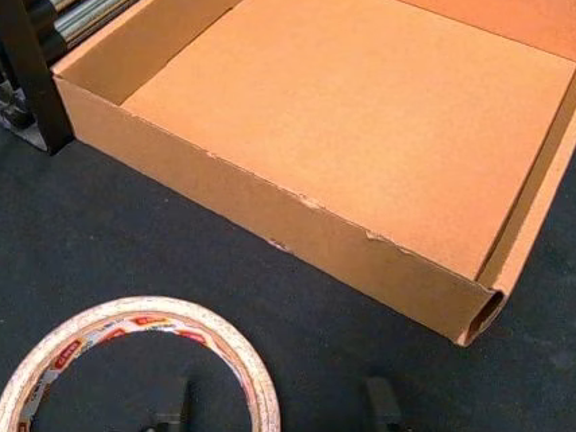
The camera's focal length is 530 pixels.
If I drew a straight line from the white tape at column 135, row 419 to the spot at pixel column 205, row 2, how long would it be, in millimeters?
221 millimeters

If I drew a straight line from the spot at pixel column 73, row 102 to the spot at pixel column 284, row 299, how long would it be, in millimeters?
126 millimeters

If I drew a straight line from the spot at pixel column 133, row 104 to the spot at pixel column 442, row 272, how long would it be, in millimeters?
175 millimeters

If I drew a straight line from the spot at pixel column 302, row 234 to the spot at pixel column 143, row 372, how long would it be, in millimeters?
77 millimeters

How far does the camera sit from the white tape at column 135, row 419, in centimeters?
17.4 centimeters

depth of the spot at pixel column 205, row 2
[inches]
11.5 inches

